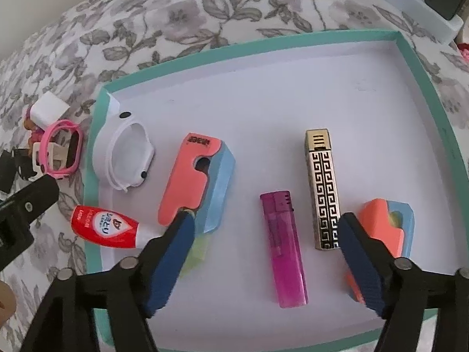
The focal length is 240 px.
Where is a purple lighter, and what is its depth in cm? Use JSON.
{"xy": [288, 272], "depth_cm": 14.0}
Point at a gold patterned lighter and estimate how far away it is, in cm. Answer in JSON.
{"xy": [321, 171], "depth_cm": 15.0}
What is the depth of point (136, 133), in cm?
17.3
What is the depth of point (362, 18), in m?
0.227
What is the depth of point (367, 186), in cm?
16.3
